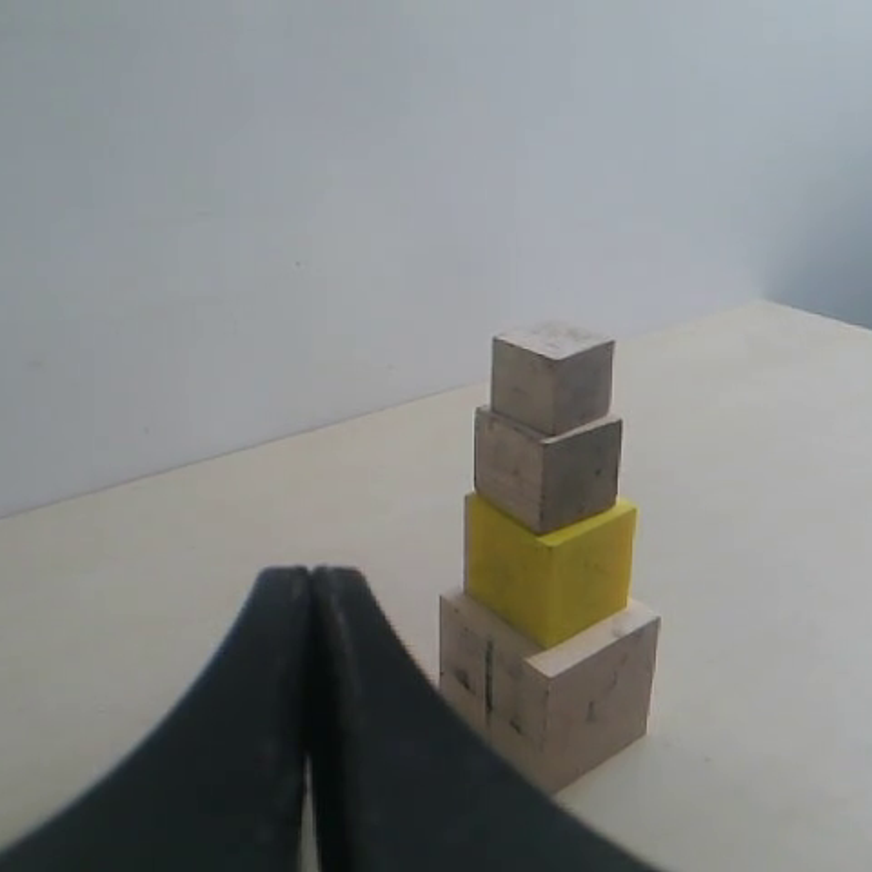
the small wooden cube seen at (553, 367) est. width ... 0.05 m.
true distance the yellow cube seen at (556, 582) to the small wooden cube seen at (553, 367) ... 0.11 m.
depth reading for the small wooden cube seen at (553, 367) ... 0.39 m.
